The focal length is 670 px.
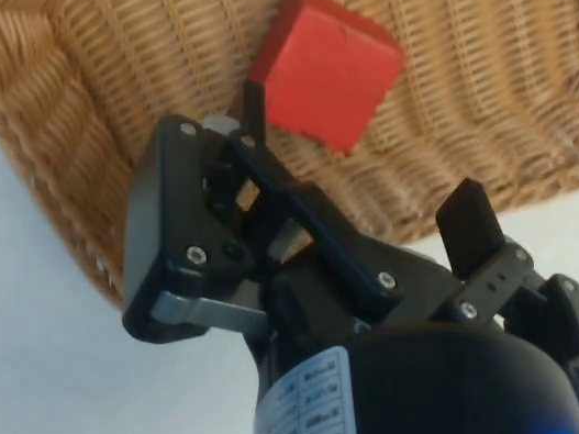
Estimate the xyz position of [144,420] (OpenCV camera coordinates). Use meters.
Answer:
(-0.100, 0.140, 0.457)

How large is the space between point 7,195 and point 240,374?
0.19 metres

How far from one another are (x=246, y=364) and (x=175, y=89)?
7.70 inches

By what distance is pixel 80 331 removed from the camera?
412 mm

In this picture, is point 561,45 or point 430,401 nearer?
point 430,401

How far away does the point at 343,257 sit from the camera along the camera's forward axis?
0.494ft

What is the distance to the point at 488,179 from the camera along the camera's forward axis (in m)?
0.33

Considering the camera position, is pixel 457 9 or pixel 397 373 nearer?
pixel 397 373

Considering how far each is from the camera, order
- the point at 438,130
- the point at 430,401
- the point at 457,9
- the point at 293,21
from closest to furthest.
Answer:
the point at 430,401 < the point at 293,21 < the point at 457,9 < the point at 438,130

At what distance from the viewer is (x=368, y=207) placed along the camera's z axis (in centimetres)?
34.1

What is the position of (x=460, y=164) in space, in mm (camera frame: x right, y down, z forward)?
(87, -27, 342)

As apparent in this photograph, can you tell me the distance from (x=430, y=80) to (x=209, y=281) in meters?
0.23

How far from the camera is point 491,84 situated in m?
0.35

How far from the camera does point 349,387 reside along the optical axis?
0.11 meters

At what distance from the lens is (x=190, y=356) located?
0.43 metres

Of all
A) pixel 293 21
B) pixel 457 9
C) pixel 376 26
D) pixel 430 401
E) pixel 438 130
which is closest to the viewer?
pixel 430 401

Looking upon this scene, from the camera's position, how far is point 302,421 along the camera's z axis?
115mm

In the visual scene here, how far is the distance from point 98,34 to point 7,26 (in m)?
0.04

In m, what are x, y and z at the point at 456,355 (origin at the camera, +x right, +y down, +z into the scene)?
(0.029, 0.024, 0.116)

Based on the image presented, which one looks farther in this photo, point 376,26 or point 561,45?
point 561,45

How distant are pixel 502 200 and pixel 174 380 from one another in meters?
0.24

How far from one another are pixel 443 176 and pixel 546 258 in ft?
0.41

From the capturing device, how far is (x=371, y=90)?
289mm
